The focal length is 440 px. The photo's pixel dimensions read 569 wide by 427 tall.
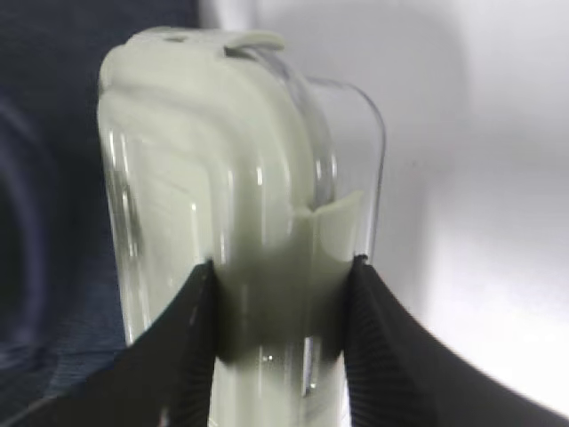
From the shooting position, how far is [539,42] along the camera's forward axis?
5.00 inches

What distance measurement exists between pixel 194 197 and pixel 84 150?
0.352 feet

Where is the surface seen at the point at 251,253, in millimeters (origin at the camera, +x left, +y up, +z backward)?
(8, -13, -97)

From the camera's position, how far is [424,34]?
149mm

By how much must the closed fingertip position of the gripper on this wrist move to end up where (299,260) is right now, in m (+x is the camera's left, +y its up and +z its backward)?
(-0.004, 0.012, 0.026)

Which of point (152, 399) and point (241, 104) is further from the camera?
point (241, 104)

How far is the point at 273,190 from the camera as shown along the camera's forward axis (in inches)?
3.64

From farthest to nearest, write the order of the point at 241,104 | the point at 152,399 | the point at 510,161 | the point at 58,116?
the point at 58,116 > the point at 510,161 > the point at 241,104 > the point at 152,399

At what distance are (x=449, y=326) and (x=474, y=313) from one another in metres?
0.012

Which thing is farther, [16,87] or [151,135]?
[16,87]

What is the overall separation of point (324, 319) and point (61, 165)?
140mm

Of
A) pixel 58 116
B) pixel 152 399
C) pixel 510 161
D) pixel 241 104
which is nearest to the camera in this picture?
pixel 152 399

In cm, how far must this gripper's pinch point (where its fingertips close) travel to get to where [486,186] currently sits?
7.6

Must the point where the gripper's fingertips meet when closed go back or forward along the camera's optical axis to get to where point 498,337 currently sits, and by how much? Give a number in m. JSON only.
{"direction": "forward", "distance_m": 0.028}

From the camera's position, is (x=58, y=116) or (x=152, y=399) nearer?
(x=152, y=399)

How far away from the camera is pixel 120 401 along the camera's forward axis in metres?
0.062

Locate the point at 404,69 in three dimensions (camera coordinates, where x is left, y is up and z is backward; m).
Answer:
(-0.042, 0.046, -0.157)

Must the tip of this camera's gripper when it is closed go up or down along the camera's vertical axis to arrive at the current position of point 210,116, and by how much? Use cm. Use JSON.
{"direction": "up", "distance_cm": 4.4}

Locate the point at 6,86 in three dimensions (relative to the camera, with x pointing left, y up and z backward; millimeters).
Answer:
(110, 44, -173)

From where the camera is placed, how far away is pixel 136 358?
0.243 ft

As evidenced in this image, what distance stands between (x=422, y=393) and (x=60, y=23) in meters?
0.195

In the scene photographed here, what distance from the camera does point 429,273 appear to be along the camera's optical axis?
16.4cm

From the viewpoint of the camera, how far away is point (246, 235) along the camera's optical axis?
0.317ft

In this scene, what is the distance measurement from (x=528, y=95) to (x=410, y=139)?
0.041 metres

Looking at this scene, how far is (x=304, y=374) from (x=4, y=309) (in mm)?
155

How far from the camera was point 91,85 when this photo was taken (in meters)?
0.190

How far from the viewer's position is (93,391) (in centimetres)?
6.5
